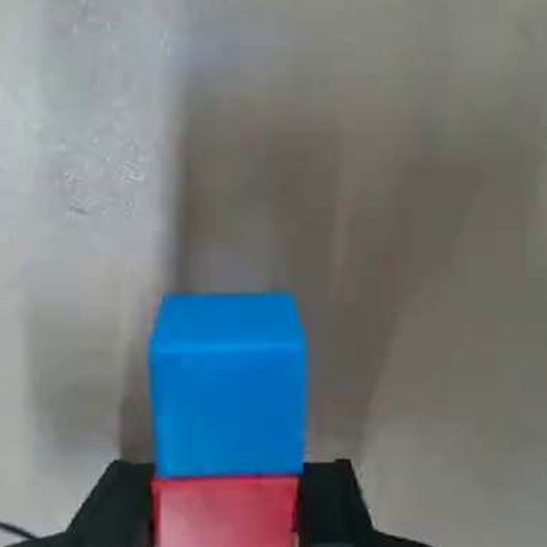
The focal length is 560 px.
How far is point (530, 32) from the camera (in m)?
0.138
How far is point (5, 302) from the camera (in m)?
0.152
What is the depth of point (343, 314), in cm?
15.9
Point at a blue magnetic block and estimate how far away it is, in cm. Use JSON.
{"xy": [228, 354], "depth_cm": 12.1}
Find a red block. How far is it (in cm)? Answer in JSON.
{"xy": [225, 528], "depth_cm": 13.1}
